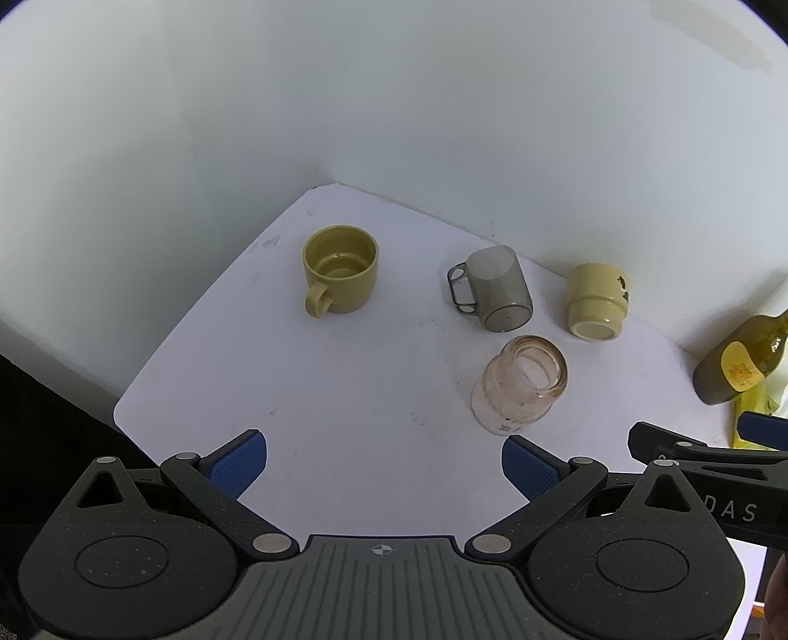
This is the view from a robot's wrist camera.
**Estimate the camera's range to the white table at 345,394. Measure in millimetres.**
399 millimetres

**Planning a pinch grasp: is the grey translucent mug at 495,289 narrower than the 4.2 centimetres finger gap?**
no

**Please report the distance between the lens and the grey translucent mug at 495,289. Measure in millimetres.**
419 millimetres

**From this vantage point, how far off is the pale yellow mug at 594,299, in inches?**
15.9 inches

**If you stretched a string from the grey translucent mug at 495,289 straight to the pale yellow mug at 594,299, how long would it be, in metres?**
0.130 metres

